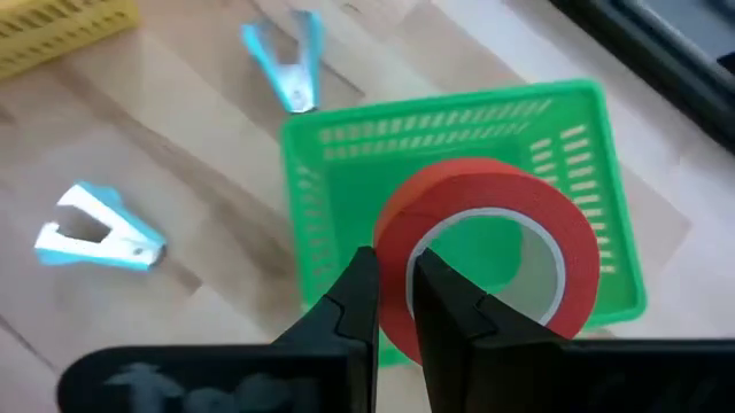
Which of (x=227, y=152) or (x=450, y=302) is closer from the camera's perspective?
(x=450, y=302)

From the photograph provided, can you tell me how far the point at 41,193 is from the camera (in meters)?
0.212

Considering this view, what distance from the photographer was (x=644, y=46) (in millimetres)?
235

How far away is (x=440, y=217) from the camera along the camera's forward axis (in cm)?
10.6

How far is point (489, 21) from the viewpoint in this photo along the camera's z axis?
9.40 inches

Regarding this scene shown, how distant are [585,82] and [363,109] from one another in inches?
4.24

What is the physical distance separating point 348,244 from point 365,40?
127 mm

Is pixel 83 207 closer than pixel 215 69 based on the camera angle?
Yes

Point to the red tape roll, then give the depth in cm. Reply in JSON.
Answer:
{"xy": [488, 258], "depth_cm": 22.8}

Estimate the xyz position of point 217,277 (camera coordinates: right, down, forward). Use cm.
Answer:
(-8.6, 4.0, 21.4)

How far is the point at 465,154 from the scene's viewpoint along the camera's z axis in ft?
0.752

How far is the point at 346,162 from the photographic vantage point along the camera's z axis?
220 millimetres

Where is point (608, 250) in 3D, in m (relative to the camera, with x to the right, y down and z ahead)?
(0.119, 0.021, 0.182)

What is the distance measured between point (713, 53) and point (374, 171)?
23.4cm

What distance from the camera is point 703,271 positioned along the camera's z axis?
0.234m

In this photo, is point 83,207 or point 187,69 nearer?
point 83,207

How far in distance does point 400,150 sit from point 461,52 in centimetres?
7.9

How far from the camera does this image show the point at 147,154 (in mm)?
218
